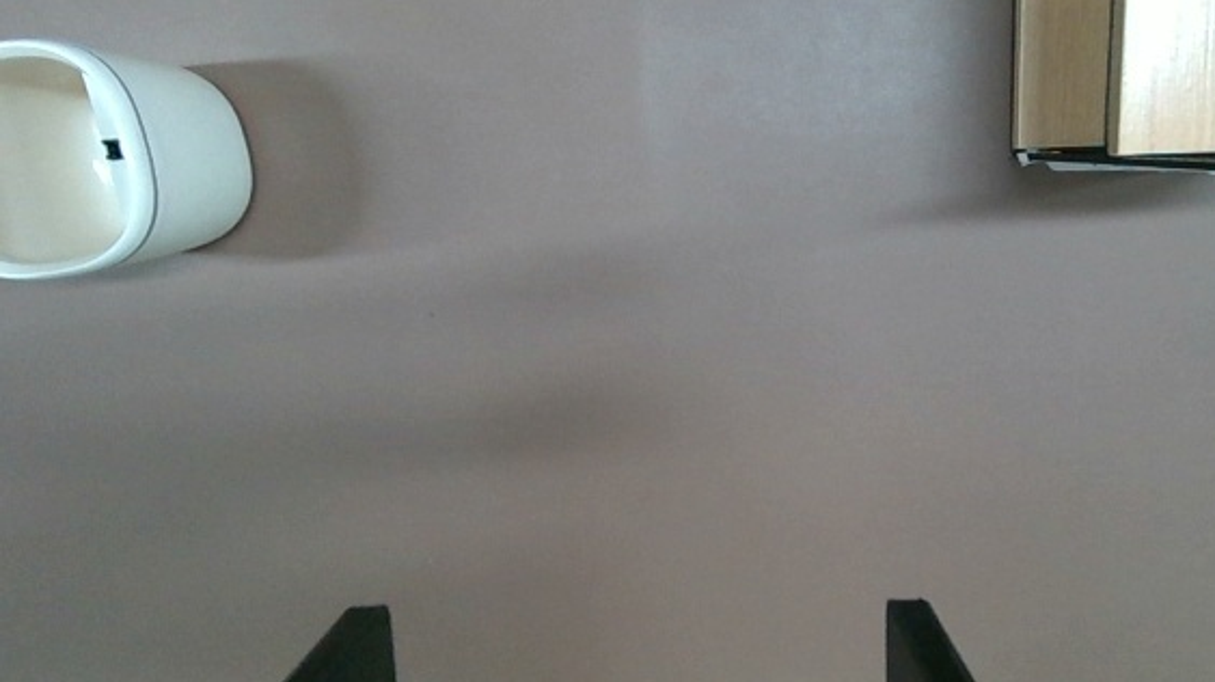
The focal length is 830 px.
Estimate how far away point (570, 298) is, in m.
0.603
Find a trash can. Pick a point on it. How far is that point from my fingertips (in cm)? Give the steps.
Where the fingertips would meet: pixel (648, 593), depth ≈ 15.5 cm
Trash can: pixel (121, 149), depth ≈ 45.4 cm
Forward = object depth - fingertip depth = 45.4 - 15.5 = 29.9 cm
Right of the fingertips ≈ -30.9 cm
Down from the fingertips ≈ -14.1 cm
Distance = √(forward² + right² + down²) = √(29.9² + (-30.9)² + (-14.1)²) = 45.3 cm
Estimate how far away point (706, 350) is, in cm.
60.8
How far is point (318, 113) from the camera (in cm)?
58.0
